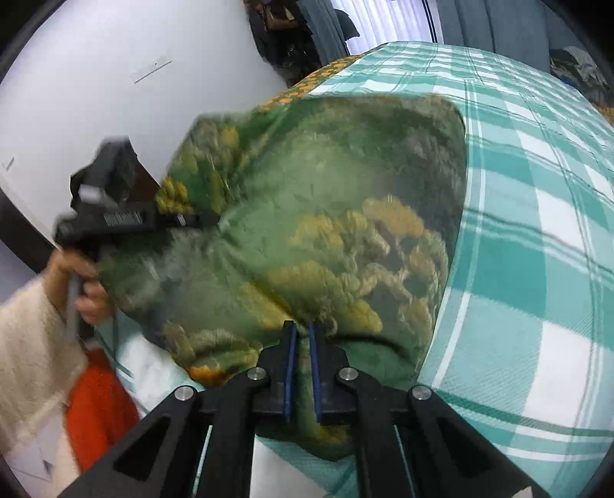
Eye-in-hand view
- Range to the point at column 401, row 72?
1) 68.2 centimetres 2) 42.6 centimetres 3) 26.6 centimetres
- 2
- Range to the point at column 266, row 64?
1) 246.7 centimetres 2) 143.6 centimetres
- 2
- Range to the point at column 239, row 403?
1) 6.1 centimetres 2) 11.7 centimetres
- 1
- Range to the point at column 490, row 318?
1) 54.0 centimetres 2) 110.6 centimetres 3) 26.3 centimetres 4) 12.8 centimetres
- 4
